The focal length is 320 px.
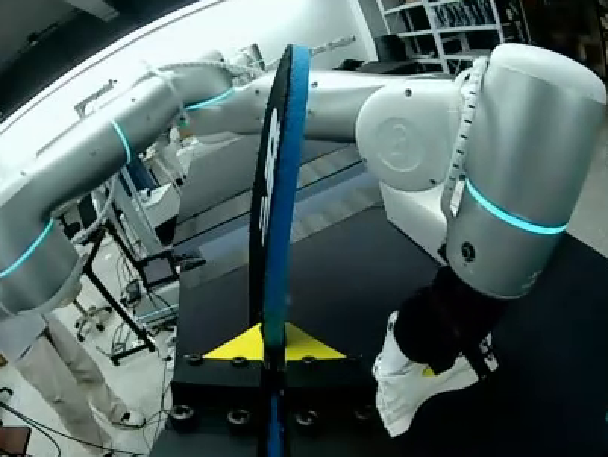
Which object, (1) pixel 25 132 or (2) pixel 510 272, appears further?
(1) pixel 25 132

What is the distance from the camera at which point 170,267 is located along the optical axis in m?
1.86

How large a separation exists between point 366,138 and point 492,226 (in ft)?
0.42

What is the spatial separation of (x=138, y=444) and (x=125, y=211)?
149.6 cm

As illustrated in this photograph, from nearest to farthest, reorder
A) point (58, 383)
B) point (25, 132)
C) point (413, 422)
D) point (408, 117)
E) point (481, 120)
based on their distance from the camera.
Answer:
point (481, 120) < point (408, 117) < point (413, 422) < point (58, 383) < point (25, 132)

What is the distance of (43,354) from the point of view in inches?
37.70

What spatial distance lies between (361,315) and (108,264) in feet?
11.58

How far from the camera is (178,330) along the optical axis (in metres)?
0.81

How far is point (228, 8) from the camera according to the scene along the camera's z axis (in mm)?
3662

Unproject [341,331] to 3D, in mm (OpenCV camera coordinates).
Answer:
(82, 217, 644)

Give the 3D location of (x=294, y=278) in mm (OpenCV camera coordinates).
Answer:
(-23, 134, 843)

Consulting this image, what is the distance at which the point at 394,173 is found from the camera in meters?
0.27

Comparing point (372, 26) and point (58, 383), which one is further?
point (372, 26)

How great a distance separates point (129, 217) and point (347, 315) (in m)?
1.83

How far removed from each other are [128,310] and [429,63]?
4.76 m

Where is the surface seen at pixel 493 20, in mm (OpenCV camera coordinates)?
(2000, -2041, 2300)

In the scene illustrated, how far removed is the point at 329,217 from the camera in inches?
40.72

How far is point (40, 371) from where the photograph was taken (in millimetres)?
924

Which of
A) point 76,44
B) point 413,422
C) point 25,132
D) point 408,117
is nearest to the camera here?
point 408,117

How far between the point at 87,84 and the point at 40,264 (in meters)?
4.80

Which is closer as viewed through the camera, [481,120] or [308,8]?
[481,120]

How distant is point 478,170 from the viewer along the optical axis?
206 mm

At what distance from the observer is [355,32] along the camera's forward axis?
4.17 meters
